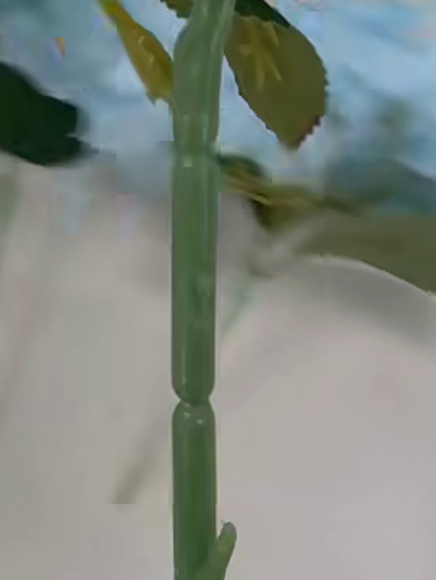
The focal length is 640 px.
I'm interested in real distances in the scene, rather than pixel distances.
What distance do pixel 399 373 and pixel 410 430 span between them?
0.092ft

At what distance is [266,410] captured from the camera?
0.329 metres

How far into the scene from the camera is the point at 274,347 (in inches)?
12.84

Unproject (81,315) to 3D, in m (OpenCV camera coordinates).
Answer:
(-0.076, 0.014, 0.353)

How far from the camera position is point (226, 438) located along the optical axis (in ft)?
1.098

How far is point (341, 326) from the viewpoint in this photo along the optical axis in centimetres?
31.7

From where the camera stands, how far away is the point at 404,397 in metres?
0.311

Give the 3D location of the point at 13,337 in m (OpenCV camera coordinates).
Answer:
(-0.119, 0.028, 0.365)

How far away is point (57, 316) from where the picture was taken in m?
0.357

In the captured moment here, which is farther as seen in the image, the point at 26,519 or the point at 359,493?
the point at 26,519

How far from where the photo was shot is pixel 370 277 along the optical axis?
1.024ft

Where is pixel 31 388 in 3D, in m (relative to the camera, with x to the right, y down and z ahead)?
(-0.108, 0.057, 0.364)

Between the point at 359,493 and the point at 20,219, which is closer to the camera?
the point at 359,493

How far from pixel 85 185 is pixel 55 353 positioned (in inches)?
3.80

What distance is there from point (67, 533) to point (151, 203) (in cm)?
19.7

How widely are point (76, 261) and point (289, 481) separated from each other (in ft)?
0.538

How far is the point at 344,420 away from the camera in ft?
1.047

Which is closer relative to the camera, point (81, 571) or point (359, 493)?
point (359, 493)

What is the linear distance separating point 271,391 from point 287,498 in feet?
0.185

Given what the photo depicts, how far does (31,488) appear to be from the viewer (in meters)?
0.369

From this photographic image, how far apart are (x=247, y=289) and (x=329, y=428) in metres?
0.081
